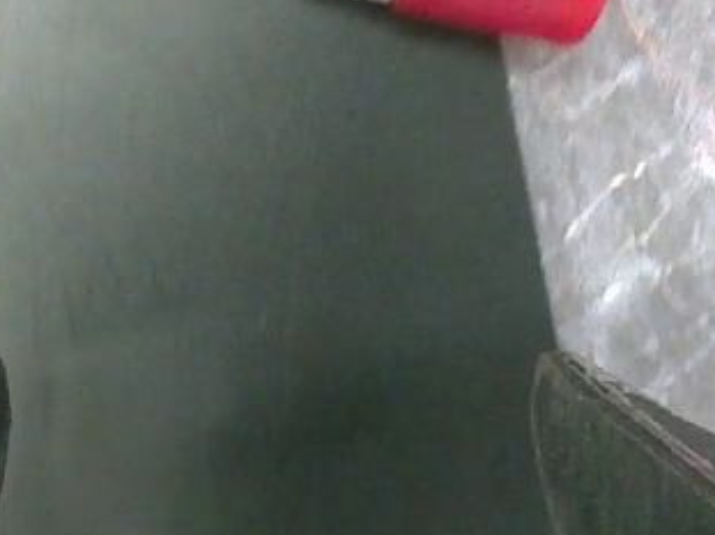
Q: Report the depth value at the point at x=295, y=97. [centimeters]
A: 17.9
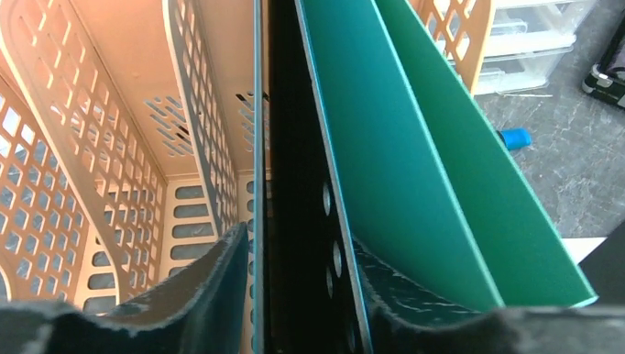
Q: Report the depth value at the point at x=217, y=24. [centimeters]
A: 28.2
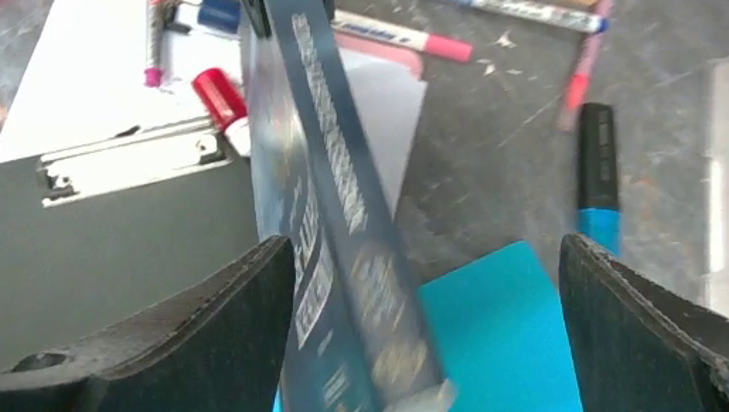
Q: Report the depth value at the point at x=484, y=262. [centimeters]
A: 35.6
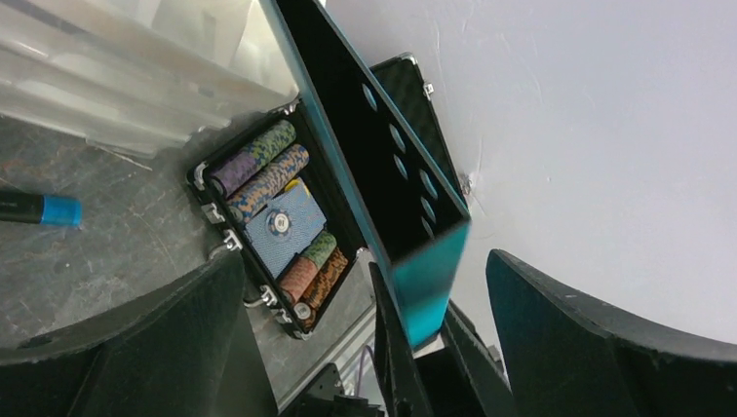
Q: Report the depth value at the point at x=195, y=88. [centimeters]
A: 35.2
